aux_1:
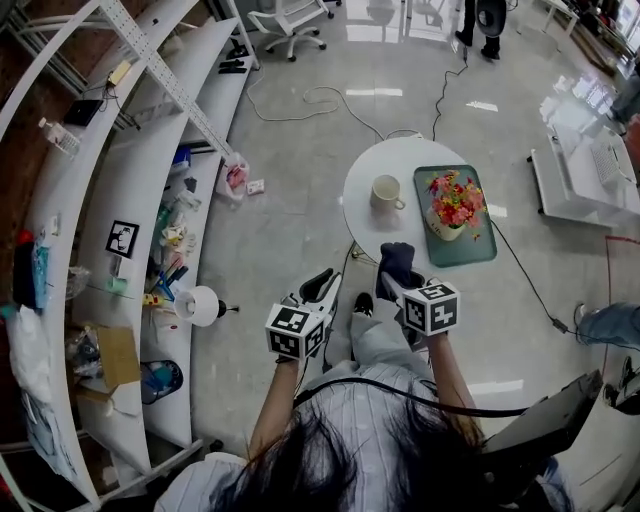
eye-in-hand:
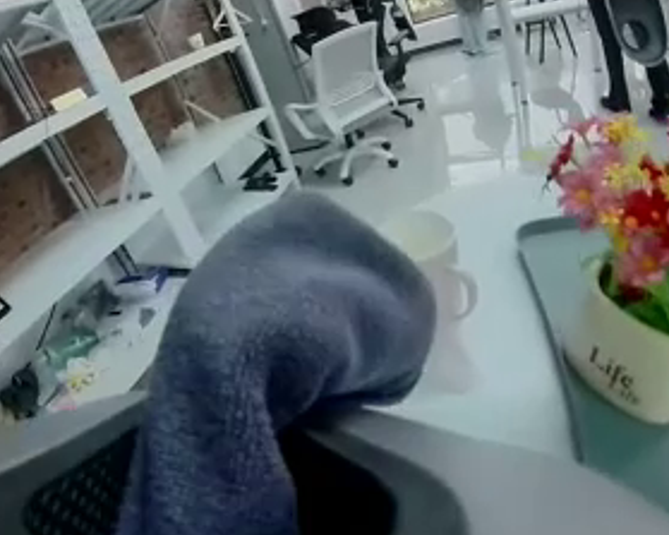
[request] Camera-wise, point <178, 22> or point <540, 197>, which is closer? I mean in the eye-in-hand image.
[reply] It's point <540, 197>.
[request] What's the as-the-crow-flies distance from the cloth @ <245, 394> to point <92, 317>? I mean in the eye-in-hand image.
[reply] It comes to 1.48 m.
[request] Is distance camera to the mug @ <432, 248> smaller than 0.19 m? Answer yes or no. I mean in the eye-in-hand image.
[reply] no
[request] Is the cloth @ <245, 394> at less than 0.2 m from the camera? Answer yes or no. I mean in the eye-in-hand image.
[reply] yes
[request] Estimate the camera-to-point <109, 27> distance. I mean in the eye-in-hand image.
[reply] 1.43 m.
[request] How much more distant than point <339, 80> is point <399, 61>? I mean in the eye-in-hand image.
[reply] By about 0.63 m.
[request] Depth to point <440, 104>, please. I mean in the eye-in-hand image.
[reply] 2.76 m from the camera.
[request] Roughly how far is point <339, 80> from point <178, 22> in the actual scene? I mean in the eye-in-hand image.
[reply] 1.18 m or so.
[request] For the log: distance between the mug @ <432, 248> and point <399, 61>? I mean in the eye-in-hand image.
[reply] Close to 2.57 m.
